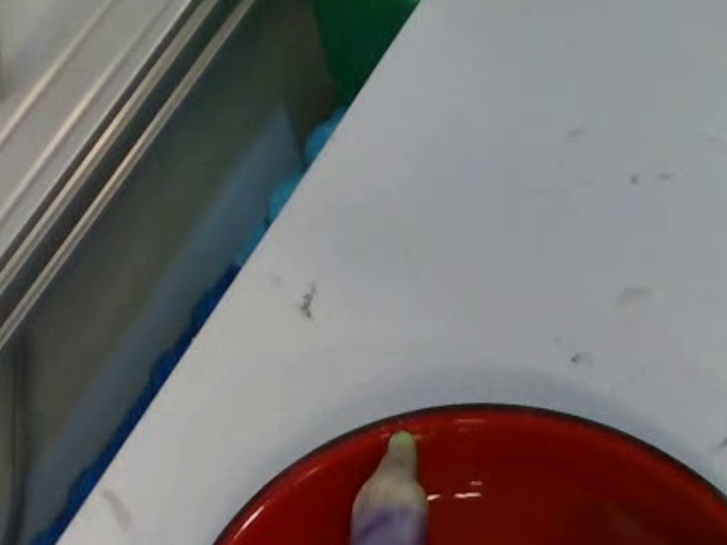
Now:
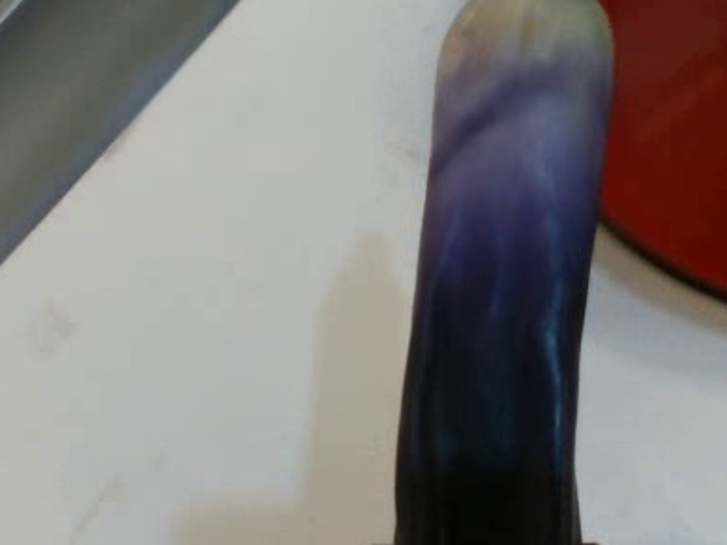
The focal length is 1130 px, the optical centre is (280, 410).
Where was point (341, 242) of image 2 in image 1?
out of view
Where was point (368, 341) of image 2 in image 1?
out of view
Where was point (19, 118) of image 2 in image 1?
out of view
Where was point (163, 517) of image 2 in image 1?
out of view
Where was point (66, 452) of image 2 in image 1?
out of view
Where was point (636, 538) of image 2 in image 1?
out of view
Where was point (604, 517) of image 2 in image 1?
out of view
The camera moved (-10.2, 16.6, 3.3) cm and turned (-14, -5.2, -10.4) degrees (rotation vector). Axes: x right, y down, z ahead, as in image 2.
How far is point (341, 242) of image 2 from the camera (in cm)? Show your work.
Match in image 1: out of view, so can't triangulate
Estimated depth ≈ 44.8 cm
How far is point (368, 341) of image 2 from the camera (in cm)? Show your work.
Match in image 1: out of view, so can't triangulate
Estimated depth ≈ 43.6 cm
